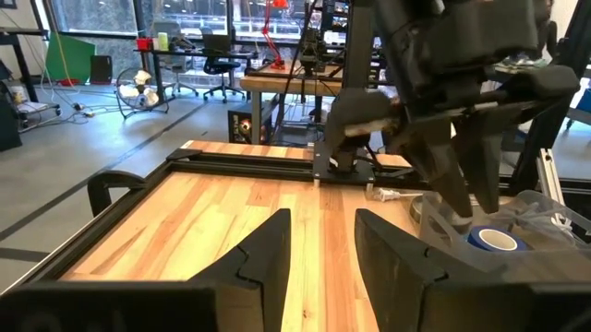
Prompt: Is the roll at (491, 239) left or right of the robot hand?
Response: right

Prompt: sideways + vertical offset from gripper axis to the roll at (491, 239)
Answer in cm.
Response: 24cm right and 16cm down

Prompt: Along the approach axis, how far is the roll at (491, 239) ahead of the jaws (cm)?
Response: ~23cm

